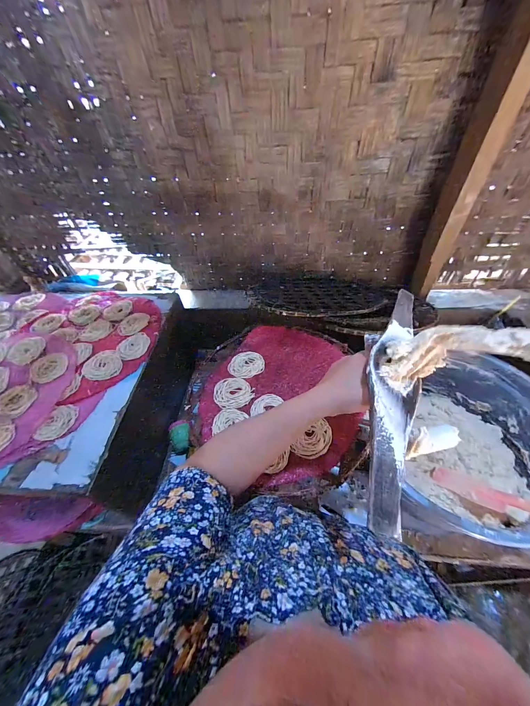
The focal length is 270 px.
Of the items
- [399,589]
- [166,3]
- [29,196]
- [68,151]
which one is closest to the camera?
[399,589]

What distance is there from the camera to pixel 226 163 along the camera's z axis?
0.675m

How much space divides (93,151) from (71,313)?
17.07 inches

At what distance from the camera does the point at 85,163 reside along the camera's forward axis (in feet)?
2.382

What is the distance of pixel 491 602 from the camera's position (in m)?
0.963

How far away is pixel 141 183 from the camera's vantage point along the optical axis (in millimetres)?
742

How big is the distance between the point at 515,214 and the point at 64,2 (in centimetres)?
113.1

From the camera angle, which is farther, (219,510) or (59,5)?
(59,5)

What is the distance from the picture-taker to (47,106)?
2.048 ft

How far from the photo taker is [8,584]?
2.958ft

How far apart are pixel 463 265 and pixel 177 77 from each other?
0.928 meters

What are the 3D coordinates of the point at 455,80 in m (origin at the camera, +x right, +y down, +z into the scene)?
(0.379, -0.542, 0.527)

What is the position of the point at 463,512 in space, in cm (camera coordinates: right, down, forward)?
(37.2, 29.9, 49.7)

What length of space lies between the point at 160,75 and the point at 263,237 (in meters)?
0.414

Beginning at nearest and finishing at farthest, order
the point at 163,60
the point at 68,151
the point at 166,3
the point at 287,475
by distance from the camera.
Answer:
the point at 287,475 < the point at 166,3 < the point at 163,60 < the point at 68,151

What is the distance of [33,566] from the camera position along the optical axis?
96.7 cm

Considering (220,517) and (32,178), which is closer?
(220,517)

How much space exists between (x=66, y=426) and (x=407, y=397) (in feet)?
1.848

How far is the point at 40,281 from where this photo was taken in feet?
3.388

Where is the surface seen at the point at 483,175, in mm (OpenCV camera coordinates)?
(479, -387, 580)

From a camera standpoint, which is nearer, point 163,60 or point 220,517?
point 220,517

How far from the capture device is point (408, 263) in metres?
0.834

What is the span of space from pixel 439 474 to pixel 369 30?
86.1 centimetres
